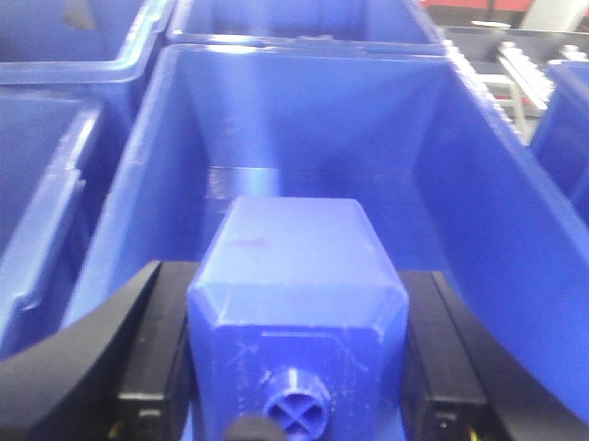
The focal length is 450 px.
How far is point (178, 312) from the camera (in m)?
0.096
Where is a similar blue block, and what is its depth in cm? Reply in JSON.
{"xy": [294, 266], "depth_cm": 9.3}
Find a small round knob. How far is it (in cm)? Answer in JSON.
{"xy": [296, 408], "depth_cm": 8.2}
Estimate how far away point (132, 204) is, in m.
0.331
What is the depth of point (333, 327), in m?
0.079
